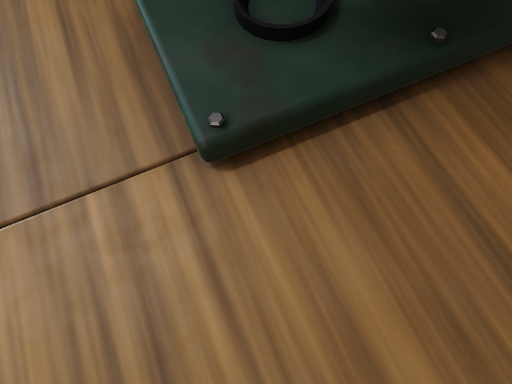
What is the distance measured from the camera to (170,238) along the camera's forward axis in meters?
0.23

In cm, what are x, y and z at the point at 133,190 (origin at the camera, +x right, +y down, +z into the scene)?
(-9.1, -0.1, 24.7)

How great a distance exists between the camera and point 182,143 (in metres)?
0.26

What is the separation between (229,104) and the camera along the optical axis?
0.776 feet

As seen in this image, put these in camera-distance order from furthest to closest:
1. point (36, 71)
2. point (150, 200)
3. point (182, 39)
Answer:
point (36, 71), point (182, 39), point (150, 200)

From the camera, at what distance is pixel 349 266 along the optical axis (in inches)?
8.59

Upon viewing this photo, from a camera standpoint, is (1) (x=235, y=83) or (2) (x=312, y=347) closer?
(2) (x=312, y=347)

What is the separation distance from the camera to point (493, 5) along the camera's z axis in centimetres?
26.3

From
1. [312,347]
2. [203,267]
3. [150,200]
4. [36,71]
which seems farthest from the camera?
[36,71]

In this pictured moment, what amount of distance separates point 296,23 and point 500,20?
0.525ft

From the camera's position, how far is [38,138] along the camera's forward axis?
0.27 m

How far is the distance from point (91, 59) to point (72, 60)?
1.8cm

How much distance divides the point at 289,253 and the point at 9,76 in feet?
0.96

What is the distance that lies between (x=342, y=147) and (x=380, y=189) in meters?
0.04

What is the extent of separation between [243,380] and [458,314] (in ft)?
0.45

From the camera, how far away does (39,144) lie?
26.6 centimetres

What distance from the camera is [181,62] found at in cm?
25.4

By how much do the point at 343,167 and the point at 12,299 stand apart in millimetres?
245

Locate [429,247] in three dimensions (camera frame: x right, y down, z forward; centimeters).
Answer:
(11.6, 3.7, 22.1)

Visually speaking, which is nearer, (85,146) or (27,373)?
(27,373)

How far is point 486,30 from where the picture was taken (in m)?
0.26

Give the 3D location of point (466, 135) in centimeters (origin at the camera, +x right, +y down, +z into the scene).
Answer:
(16.1, -4.3, 25.3)

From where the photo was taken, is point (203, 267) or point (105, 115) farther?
point (105, 115)
